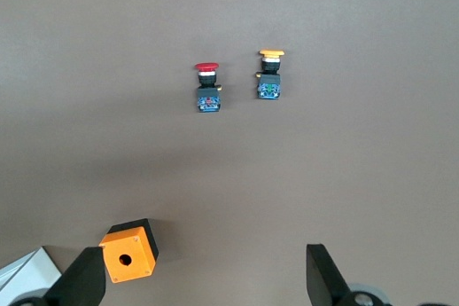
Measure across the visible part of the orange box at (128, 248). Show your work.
Physical span ~ 9.7 cm
Endpoints: (122, 224), (137, 278)
Span in pixels = sqrt((137 - 122)**2 + (278 - 224)**2) = 56 px
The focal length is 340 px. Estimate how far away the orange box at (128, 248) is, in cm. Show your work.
Depth = focal length * physical span / span in pixels = 340 * 9.7 / 56 = 58.9 cm
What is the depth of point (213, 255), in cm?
64.6
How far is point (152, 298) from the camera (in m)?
0.668
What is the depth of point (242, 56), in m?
0.564
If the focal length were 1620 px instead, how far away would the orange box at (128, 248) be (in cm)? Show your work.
Depth = focal length * physical span / span in pixels = 1620 * 9.7 / 56 = 280.6 cm
